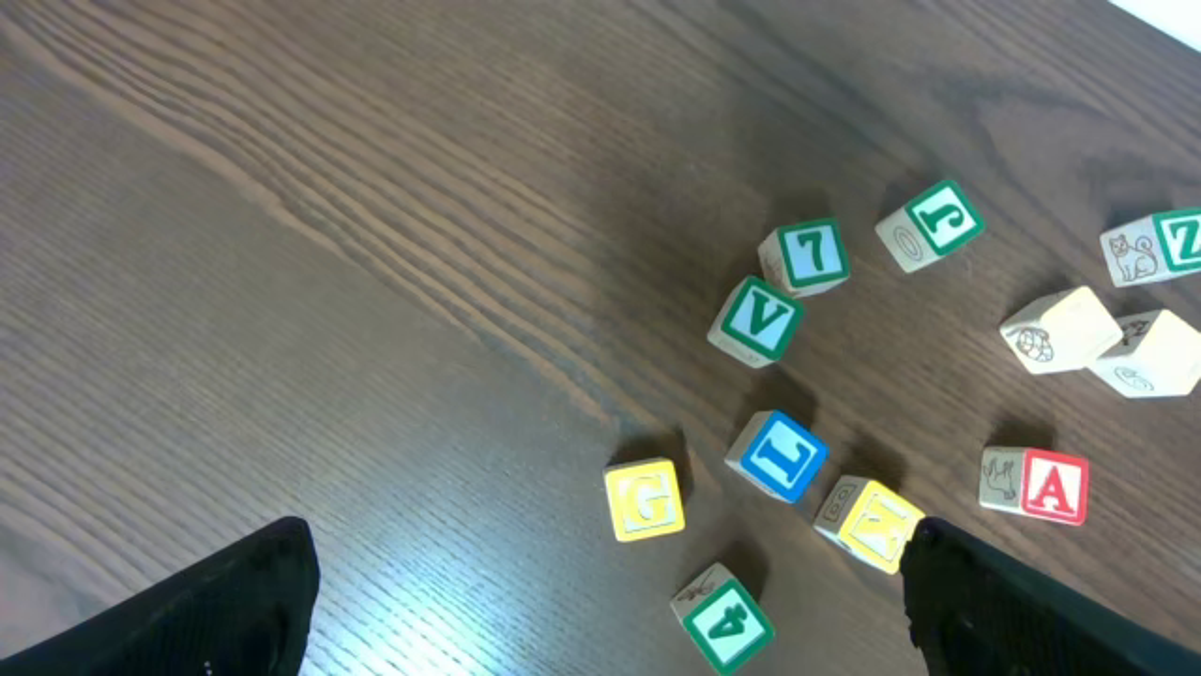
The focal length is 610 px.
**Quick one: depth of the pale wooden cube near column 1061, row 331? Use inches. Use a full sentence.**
The depth of the pale wooden cube near column 1061, row 331 is 11.0 inches.

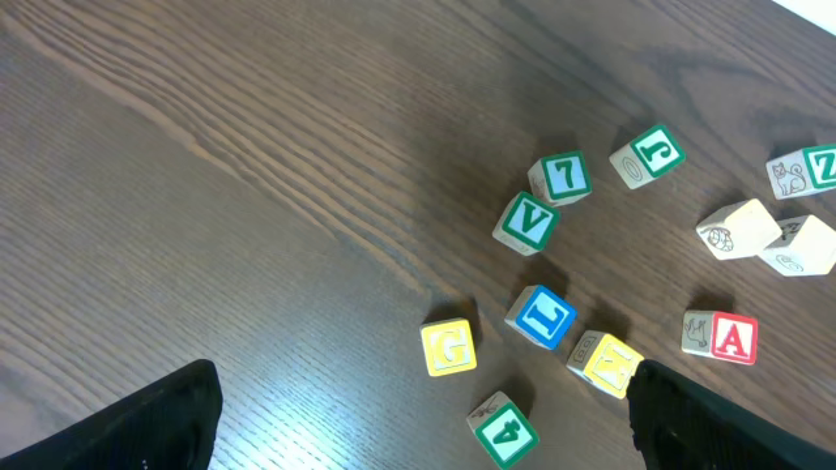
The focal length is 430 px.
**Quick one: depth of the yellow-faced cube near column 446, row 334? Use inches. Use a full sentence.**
The depth of the yellow-faced cube near column 446, row 334 is 10.3 inches.

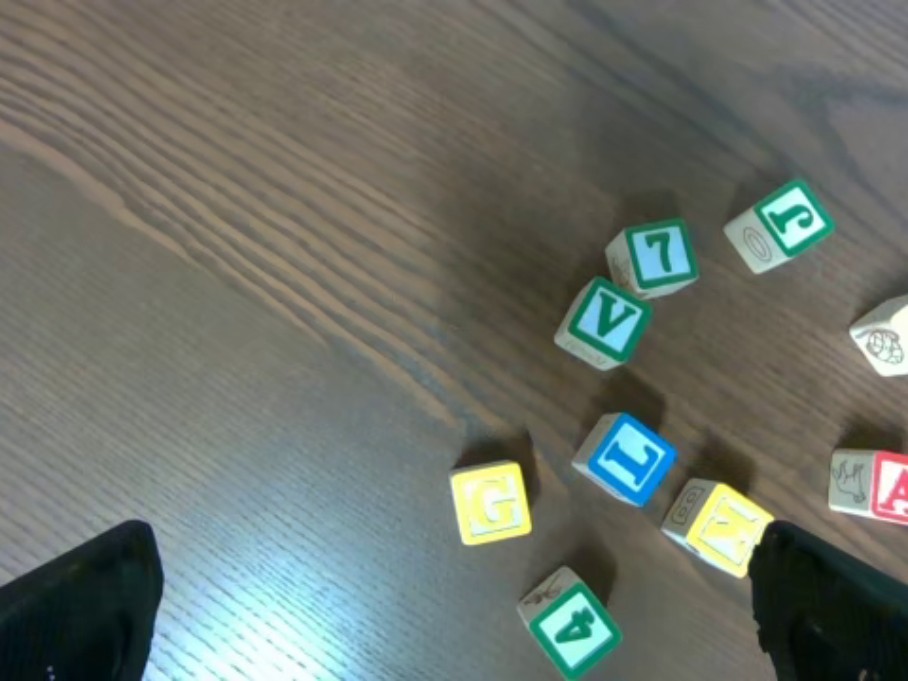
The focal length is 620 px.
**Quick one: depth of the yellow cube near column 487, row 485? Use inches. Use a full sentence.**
The depth of the yellow cube near column 487, row 485 is 10.3 inches.

